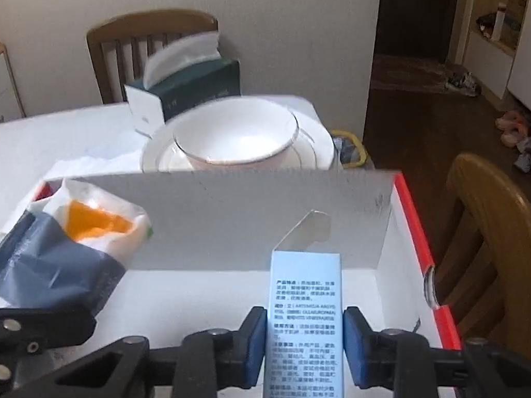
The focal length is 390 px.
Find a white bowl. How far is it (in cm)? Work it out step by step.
Position in the image: (238, 129)
Opposite edges: (173, 136), (298, 126)
Apparent span = sqrt((298 - 173)^2 + (136 - 126)^2) = 125 px
Actual span: about 11.7 cm
Distance = focal length * actual span / apparent span = 390 * 11.7 / 125 = 36.5 cm
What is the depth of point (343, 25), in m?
1.11
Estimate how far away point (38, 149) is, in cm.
47.5
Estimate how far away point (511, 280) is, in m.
0.36
